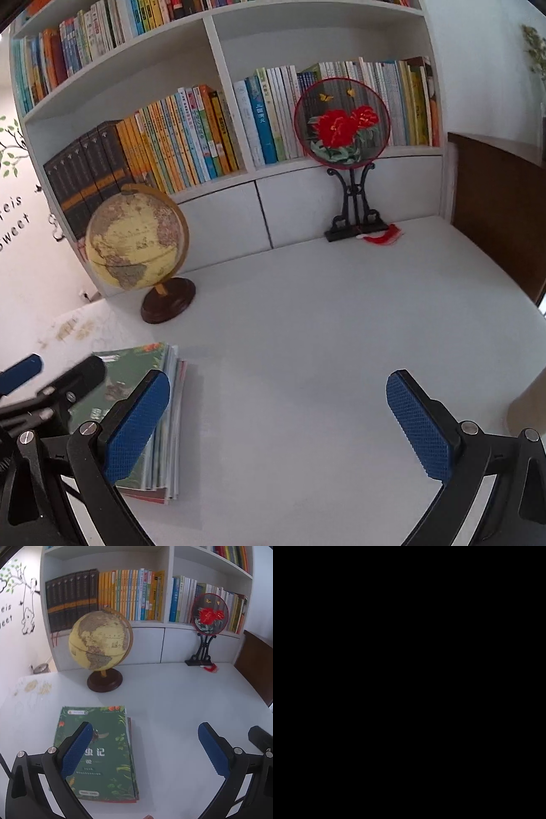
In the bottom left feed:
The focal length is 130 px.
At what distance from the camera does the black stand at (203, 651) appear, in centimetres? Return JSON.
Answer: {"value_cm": 55.1}
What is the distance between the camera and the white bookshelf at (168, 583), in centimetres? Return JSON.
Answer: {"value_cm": 36.2}
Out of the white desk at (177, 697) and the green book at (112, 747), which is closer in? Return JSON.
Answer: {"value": "green book"}
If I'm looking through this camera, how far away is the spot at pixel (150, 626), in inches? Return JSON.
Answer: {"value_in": 18.8}
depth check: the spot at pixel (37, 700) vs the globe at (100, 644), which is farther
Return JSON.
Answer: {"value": "spot at pixel (37, 700)"}
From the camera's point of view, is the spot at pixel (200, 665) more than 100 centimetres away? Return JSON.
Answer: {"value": false}
